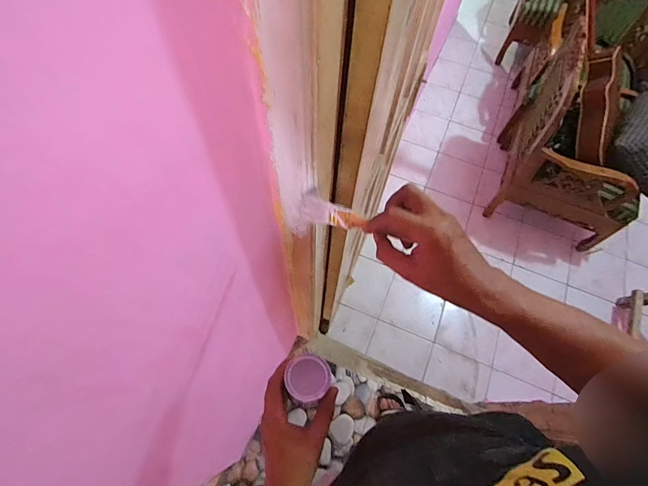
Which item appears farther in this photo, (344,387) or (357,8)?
(344,387)

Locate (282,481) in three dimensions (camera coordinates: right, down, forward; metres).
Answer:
(-0.048, 0.273, 0.403)

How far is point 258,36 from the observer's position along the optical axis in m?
0.283

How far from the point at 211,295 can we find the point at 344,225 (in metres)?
0.191

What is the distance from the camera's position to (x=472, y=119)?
2.524 meters

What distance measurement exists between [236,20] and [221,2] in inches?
0.93

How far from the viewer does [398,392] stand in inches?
54.80

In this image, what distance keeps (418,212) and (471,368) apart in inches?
66.05

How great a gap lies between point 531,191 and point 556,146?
31.9 cm

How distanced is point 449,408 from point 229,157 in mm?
1396

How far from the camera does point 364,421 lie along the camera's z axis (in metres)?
1.338

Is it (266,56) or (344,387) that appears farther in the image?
(344,387)

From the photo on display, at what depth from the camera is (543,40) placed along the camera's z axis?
2.262 m

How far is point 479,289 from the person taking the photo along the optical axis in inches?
13.65

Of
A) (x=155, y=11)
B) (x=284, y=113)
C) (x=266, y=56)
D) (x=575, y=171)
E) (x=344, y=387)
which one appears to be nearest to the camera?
(x=155, y=11)

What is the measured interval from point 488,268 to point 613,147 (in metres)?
1.714

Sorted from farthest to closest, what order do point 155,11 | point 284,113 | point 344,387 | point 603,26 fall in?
point 603,26, point 344,387, point 284,113, point 155,11

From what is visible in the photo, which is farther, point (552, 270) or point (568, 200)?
point (552, 270)

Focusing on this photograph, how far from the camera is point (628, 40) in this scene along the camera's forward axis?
6.726 ft

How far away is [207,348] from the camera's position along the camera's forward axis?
51.5 centimetres

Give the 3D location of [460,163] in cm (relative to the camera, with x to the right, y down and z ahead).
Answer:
(89.1, -51.9, 229.9)

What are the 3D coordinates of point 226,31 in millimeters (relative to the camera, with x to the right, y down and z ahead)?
(-72, -156, 259)

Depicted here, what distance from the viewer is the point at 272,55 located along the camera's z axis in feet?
0.963
